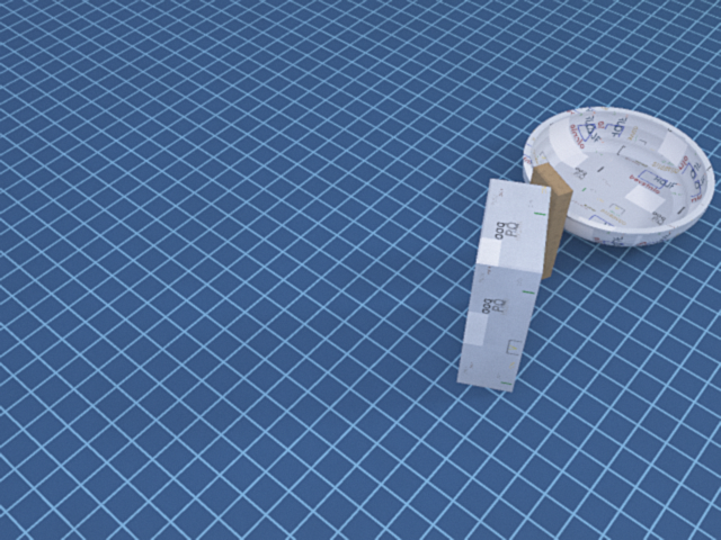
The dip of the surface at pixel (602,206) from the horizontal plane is 0°.
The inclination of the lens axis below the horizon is 49°.
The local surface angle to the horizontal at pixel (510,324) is 90°.
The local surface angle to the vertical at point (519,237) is 90°.
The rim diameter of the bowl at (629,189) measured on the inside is 9.3 centimetres.
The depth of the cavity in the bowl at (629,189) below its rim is 2.0 centimetres.
